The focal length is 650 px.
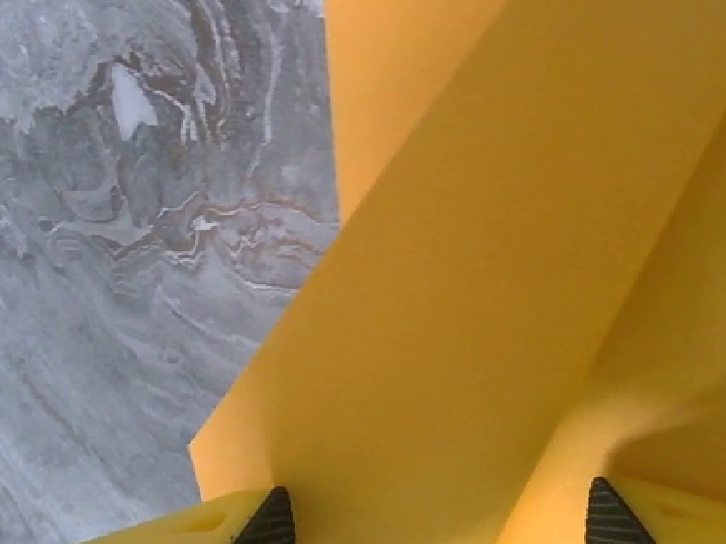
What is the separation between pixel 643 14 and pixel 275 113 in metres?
0.076

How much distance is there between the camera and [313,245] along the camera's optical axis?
0.126 meters

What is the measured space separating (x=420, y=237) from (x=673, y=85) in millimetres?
33

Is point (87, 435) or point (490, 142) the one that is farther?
point (87, 435)

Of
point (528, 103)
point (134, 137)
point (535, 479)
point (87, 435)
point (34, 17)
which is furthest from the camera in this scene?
point (87, 435)

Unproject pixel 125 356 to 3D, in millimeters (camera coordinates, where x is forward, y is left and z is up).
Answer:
(220, 77, -28)

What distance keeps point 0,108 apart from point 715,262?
0.791 feet

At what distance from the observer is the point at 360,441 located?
9.1cm

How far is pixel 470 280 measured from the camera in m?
0.078

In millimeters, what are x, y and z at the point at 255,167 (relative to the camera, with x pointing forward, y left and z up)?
(133, 21, 21)

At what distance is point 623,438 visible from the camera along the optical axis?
0.264 ft

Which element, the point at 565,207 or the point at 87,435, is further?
the point at 87,435

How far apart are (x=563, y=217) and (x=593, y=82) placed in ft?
0.048

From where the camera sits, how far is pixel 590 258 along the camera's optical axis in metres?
0.070

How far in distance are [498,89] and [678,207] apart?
2.4cm

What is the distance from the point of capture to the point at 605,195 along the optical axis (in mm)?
67

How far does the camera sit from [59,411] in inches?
11.96

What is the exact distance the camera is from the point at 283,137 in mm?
123

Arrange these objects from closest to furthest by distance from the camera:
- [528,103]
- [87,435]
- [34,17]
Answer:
[528,103] → [34,17] → [87,435]

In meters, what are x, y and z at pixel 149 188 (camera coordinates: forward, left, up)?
(0.171, 0.054, 0.021)

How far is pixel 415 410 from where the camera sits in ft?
0.284

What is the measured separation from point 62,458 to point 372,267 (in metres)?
0.299

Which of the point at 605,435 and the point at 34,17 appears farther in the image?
the point at 34,17
